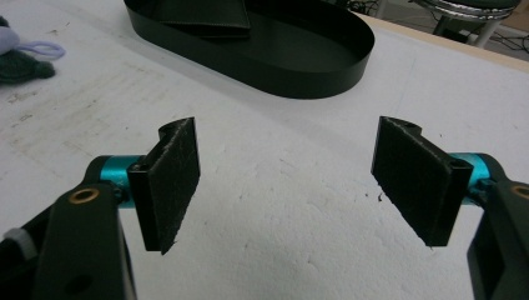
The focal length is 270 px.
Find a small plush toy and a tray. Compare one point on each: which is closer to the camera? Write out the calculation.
Small plush toy: at (23, 69), depth ≈ 23.7 cm
Tray: at (300, 59), depth ≈ 29.7 cm
Compare the depths: 23.7 < 29.7
Closer to the camera: small plush toy
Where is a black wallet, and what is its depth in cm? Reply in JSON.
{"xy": [206, 18], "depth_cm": 32.4}
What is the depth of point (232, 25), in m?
0.31
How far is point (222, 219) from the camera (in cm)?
17.1
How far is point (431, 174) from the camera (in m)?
0.08
